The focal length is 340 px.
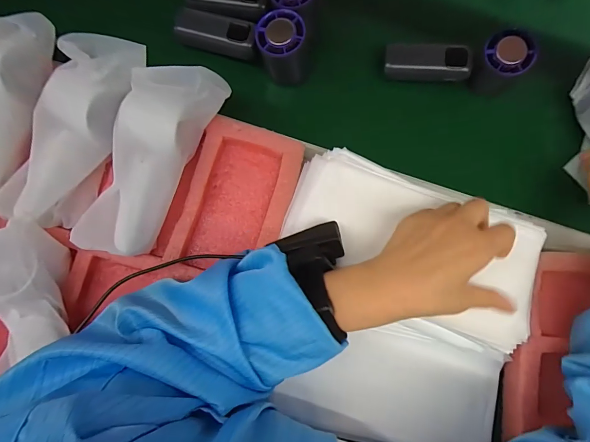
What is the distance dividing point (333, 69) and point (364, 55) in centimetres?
3.7

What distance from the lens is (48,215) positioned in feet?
1.004

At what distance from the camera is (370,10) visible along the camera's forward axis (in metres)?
0.443

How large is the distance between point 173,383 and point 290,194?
19.6cm

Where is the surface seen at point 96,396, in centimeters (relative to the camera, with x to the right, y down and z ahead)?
(-10.4, 9.2, 17.6)

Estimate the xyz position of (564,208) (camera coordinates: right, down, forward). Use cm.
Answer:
(33.9, -1.6, 42.3)

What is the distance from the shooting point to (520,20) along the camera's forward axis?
17.15 inches

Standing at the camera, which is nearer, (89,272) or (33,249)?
(33,249)

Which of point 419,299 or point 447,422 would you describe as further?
point 447,422

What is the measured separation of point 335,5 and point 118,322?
0.442 m

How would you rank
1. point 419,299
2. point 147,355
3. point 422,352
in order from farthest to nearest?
point 422,352
point 419,299
point 147,355

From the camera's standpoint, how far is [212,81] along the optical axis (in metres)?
0.319

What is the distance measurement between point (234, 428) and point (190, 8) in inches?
16.27

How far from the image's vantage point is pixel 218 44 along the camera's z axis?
36.4cm

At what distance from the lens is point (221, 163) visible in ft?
1.192

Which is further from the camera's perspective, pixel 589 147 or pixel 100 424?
pixel 589 147

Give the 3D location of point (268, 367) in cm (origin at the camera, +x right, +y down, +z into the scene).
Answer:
(-2.1, 11.5, 26.3)

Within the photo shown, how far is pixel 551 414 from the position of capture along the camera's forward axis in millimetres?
332

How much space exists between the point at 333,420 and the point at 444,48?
0.416 metres

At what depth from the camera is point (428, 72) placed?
0.382 meters

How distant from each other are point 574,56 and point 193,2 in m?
0.450

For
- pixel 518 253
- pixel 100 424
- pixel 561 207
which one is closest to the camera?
pixel 100 424

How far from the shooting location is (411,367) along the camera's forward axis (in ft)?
1.187
